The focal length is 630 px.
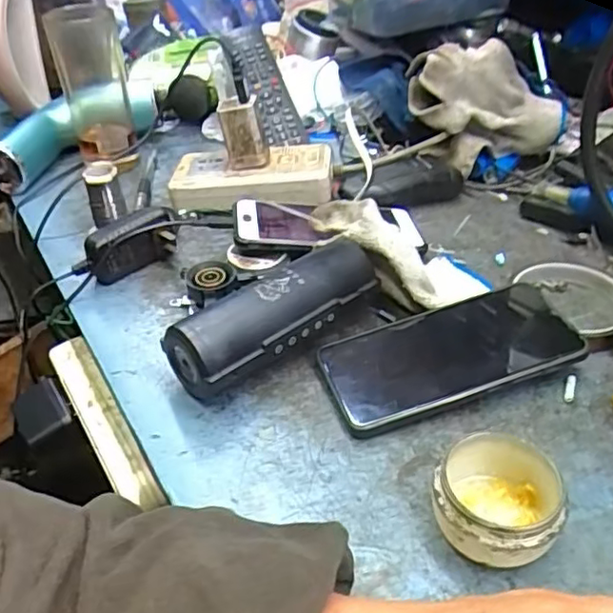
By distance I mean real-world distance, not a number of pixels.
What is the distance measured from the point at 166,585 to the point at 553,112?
54.9 cm

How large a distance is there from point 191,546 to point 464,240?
0.382 m

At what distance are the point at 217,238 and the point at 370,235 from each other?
6.59 inches

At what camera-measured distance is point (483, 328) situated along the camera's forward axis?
41.8 cm

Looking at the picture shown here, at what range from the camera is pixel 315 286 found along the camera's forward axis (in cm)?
42.4

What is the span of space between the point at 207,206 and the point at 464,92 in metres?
0.258

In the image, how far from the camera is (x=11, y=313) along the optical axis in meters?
0.638

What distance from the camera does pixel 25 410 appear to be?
1.540 ft

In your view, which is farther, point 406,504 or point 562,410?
point 562,410

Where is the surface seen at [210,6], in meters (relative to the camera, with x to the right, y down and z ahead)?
(-0.125, -0.392, 0.820)

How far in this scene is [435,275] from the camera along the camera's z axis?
0.470m

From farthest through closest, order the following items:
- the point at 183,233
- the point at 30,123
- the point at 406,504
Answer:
the point at 30,123, the point at 183,233, the point at 406,504

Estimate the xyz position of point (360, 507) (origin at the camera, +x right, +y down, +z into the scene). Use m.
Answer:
(0.029, 0.109, 0.339)

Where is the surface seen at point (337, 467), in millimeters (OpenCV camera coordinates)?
(18, 93, 361)

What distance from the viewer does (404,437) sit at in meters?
0.378

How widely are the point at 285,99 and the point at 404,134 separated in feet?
0.441

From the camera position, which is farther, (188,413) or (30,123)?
(30,123)

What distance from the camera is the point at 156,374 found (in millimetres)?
426

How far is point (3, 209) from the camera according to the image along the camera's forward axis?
0.844 m

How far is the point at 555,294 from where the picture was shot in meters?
0.480

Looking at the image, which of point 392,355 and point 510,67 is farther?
point 510,67

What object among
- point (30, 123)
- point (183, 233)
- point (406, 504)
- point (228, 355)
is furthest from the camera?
point (30, 123)

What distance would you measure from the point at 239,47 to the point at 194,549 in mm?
577
